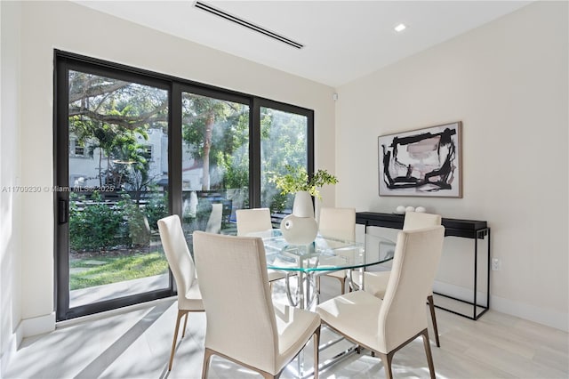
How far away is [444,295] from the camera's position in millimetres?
3098

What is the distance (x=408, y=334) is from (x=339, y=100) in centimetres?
365

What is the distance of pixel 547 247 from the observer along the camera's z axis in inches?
95.2

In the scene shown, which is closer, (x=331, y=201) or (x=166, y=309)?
(x=166, y=309)

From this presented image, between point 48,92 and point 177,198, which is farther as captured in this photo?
point 177,198

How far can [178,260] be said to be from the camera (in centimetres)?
187

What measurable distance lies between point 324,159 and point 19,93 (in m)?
3.42

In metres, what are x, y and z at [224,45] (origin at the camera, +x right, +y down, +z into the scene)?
(-0.68, -1.63, 3.14)

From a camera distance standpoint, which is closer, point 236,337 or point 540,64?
point 236,337

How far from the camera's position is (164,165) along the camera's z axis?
2.97 meters

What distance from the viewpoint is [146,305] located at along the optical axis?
2.76 m

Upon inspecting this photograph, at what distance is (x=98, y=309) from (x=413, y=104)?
4049mm

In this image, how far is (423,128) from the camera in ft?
10.7

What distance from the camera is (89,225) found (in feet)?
8.48

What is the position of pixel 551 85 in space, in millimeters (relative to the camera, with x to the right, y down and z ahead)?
(2303, -893, 2387)

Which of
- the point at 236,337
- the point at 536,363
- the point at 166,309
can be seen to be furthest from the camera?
the point at 166,309

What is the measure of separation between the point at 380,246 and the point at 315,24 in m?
2.22

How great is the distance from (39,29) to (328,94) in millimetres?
3421

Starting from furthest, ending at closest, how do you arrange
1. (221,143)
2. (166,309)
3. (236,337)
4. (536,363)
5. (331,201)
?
(331,201) > (221,143) > (166,309) > (536,363) > (236,337)

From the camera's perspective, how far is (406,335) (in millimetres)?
1484

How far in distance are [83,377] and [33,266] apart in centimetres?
106

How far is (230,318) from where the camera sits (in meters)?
1.29

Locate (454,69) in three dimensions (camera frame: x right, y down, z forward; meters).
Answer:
(1.86, -1.30, 3.02)
